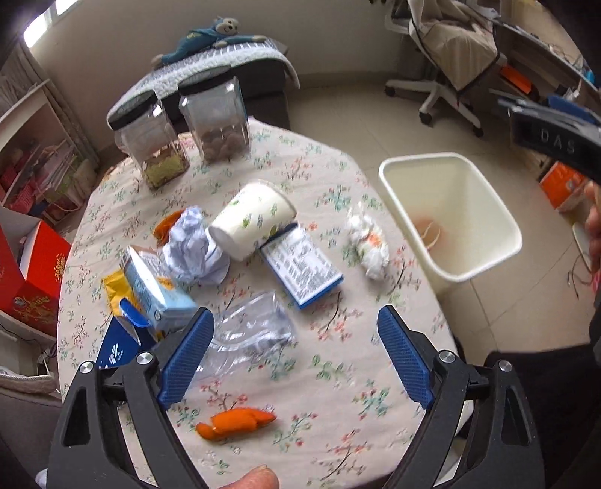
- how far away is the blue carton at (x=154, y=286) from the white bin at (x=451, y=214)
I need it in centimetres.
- About 54.8 cm, straight-line.
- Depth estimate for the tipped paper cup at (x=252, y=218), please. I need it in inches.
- Roughly 9.3 in from the viewpoint.
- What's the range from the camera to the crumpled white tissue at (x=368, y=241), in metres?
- It's about 0.242 m away.
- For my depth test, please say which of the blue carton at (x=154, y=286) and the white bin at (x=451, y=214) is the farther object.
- My answer is the white bin.
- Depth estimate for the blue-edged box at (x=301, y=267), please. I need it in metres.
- Roughly 0.243 m from the viewpoint.
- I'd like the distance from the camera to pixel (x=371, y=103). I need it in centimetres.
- Somewhere near 94.0 cm.
